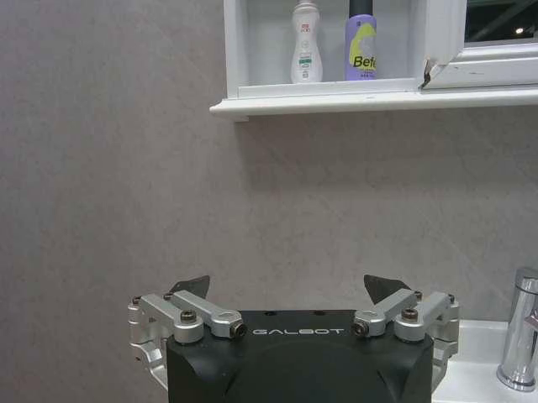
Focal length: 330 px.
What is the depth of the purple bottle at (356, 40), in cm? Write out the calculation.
Physical size ≈ 4.1 cm
Edge pixels: (345, 40), (374, 40)
Size in the image = 374 - 345 = 29 px
Depth = focal length × physical size / size in the image = 330 × 4.1 / 29 = 46.7 cm
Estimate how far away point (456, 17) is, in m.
0.421
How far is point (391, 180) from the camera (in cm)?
57.6
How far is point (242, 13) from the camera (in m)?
0.523
